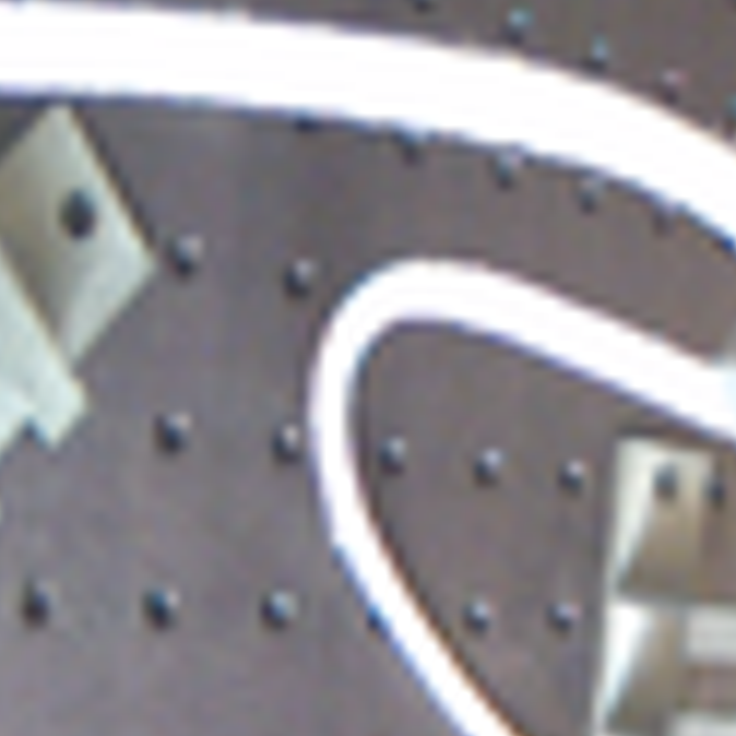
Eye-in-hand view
Of the spot at pixel (65, 480) and the spot at pixel (670, 492), the more remote from the camera is the spot at pixel (670, 492).
Of the spot at pixel (338, 195) and the spot at pixel (658, 17), the more remote from the camera is the spot at pixel (658, 17).
Of the spot at pixel (468, 480) and the spot at pixel (100, 457), the more remote from the camera is the spot at pixel (468, 480).
Between the spot at pixel (694, 5) and the spot at pixel (65, 480), the distance is 7.2 inches.
The 3D distance between the spot at pixel (338, 195) and the spot at pixel (658, 17) comes to 3.9 inches.
Relative to the camera, the spot at pixel (694, 5) sits at a depth of 12.1 inches.
The distance of the spot at pixel (100, 457) from the spot at pixel (468, 480) is about 3.3 inches.
